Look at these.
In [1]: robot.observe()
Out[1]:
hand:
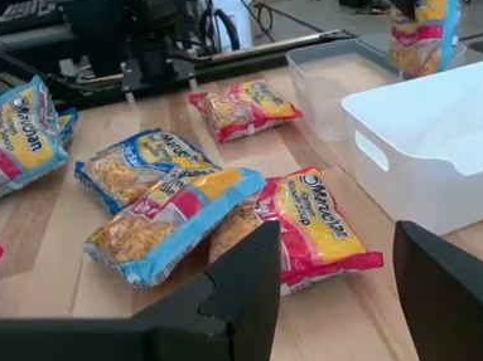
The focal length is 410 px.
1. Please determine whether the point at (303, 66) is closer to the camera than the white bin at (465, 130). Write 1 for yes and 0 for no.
0
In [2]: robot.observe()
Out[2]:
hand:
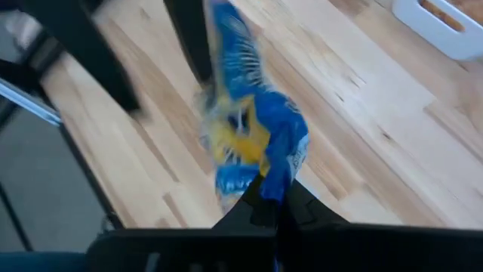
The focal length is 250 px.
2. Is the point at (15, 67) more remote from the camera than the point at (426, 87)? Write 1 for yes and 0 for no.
1
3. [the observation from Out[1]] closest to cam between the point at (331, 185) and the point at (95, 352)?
The point at (95, 352).
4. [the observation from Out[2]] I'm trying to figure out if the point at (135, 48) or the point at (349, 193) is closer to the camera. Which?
The point at (349, 193).
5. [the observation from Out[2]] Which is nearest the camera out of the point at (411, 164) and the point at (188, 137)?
The point at (411, 164).
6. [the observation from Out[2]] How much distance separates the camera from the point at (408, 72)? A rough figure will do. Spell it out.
Thirty-one centimetres.
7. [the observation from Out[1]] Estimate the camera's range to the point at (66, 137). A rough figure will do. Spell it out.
Fifty-eight centimetres.
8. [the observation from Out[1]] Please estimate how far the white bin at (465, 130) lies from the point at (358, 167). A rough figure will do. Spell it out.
Sixteen centimetres.
